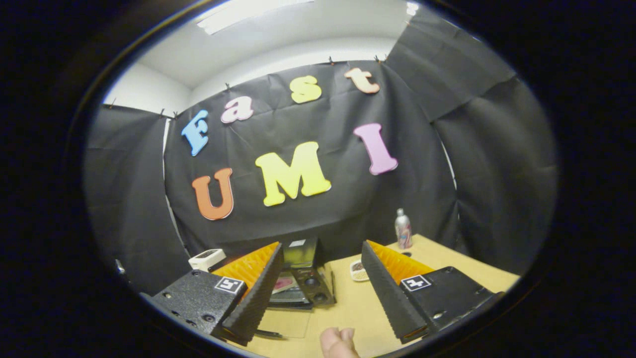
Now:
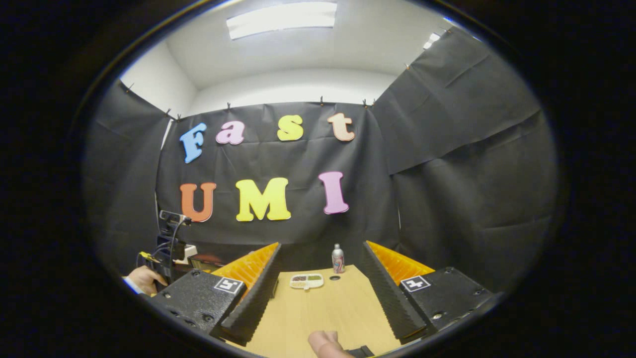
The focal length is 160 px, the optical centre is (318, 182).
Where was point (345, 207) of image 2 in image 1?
[393, 162]
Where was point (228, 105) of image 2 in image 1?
[227, 85]
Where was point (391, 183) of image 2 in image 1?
[434, 131]
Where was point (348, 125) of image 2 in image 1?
[368, 78]
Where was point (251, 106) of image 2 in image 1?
[254, 80]
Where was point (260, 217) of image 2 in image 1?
[293, 194]
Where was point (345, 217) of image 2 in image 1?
[394, 176]
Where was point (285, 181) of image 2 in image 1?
[315, 144]
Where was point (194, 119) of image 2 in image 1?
[192, 110]
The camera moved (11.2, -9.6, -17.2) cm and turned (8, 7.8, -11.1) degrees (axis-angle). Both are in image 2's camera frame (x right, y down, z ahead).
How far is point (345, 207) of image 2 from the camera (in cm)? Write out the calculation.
In image 1: (393, 162)
Lens distortion: too large to triangulate
Depth ≈ 93.7 cm
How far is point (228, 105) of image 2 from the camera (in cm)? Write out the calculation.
In image 1: (227, 85)
Lens distortion: too large to triangulate
Depth ≈ 98.6 cm
